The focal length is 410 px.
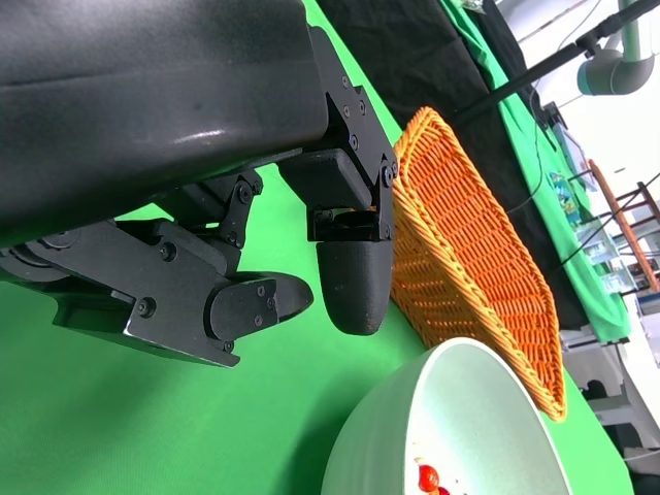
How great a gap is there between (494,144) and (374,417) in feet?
2.357

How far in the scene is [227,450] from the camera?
20.6cm

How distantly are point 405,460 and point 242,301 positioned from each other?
0.104 m

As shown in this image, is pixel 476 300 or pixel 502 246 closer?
pixel 476 300

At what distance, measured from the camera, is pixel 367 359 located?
315 mm

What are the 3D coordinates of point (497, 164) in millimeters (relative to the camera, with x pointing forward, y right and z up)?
(806, 320, 168)

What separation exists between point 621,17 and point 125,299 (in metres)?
0.786

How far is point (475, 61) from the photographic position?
0.749 m

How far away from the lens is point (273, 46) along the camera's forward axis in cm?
7.4

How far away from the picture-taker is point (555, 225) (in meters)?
0.827

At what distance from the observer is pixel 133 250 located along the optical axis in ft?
0.262

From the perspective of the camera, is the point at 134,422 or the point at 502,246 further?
the point at 502,246

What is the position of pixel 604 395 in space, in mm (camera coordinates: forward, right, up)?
(1621, 1086, -598)

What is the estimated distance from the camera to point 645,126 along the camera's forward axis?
1.469 meters

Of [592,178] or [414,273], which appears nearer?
[414,273]

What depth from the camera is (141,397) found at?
0.186 metres

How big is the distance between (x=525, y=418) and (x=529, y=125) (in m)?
0.755

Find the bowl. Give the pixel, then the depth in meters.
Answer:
[455, 413], 0.296 meters

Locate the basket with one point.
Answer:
[463,257]
